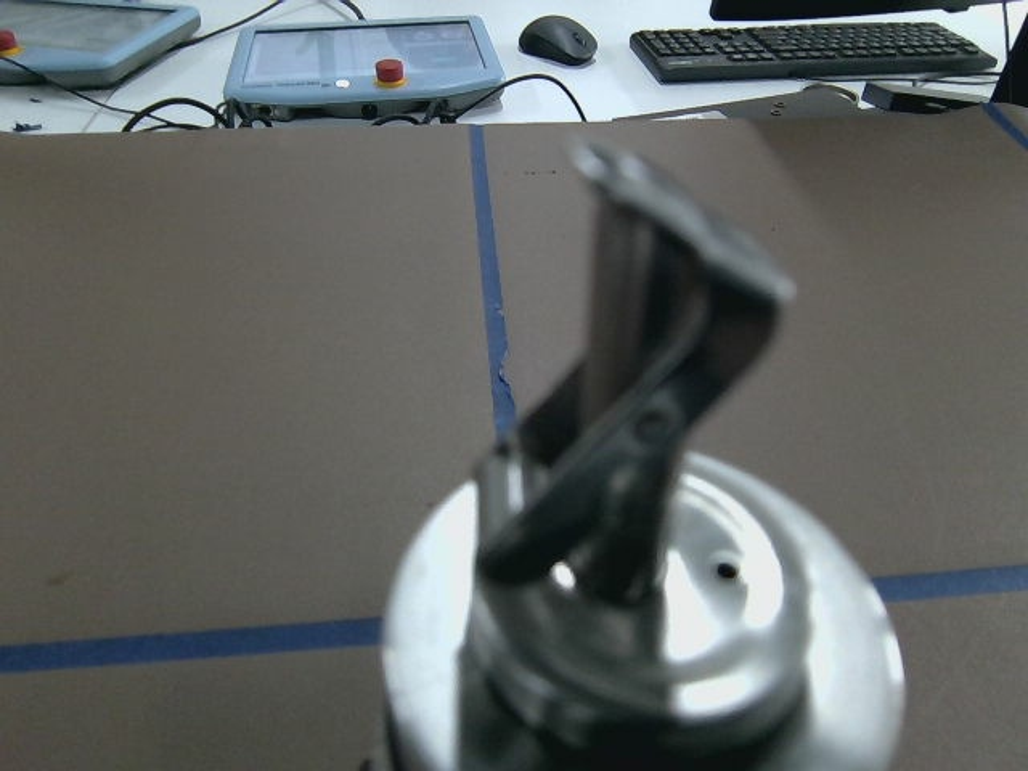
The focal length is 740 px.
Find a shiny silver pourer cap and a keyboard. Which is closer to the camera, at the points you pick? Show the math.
Shiny silver pourer cap: pixel (643, 641), depth ≈ 13.8 cm
Keyboard: pixel (803, 48), depth ≈ 93.0 cm
Depths: 13.8 < 93.0
Closer to the camera: shiny silver pourer cap
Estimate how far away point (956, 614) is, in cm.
26.3
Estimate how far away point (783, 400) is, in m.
0.342
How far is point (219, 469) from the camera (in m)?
0.303
